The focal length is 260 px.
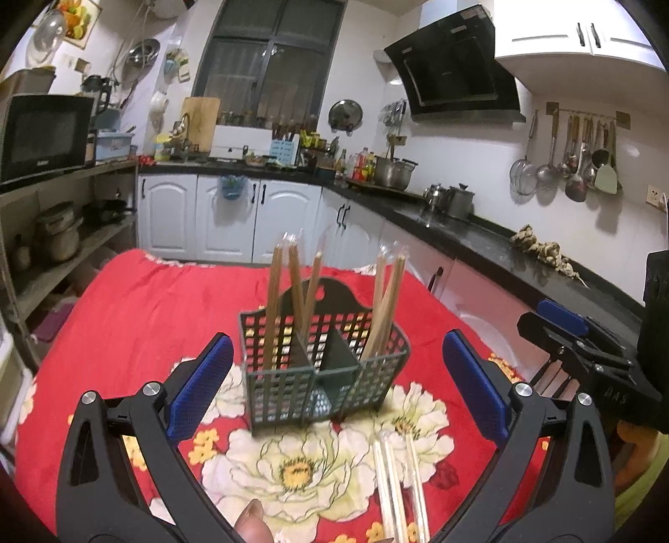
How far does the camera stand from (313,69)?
1.842 meters

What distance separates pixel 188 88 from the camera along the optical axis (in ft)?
4.898

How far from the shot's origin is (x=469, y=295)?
1.898 feet

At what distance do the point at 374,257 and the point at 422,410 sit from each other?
0.781 m

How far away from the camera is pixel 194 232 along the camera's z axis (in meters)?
1.535

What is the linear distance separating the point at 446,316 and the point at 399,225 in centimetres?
40.6

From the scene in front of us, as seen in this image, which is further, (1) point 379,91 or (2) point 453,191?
(1) point 379,91

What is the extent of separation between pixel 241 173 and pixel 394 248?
110.4 cm

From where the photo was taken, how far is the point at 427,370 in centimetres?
38.1

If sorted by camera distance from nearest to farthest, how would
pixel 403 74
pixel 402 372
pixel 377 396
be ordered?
pixel 377 396, pixel 402 372, pixel 403 74

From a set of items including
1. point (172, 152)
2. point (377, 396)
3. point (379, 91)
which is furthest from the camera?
point (379, 91)

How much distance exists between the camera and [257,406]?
0.222m

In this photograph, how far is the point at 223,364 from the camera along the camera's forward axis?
0.318 feet

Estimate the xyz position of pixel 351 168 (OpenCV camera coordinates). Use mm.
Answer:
(138, -804, 2016)

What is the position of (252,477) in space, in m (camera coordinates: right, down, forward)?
(-0.081, 0.212, 0.183)

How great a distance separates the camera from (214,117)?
1.687 m

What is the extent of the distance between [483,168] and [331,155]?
51.51 inches

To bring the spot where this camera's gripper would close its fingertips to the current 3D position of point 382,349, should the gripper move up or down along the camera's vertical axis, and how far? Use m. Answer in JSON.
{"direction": "down", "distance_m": 0.067}

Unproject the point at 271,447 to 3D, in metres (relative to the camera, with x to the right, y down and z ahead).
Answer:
(-0.068, 0.197, 0.222)

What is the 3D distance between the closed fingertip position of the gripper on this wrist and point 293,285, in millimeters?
139

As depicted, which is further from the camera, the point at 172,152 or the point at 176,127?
the point at 172,152

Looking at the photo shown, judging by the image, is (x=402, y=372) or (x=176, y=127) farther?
(x=176, y=127)

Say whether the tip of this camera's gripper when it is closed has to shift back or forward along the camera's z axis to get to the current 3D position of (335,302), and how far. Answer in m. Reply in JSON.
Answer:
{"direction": "forward", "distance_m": 0.165}

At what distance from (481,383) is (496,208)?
49.49 inches

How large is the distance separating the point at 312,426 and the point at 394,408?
0.116 m

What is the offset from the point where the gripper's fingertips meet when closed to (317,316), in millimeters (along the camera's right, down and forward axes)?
(-19, 24, 166)

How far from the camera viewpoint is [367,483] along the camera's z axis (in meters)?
0.200
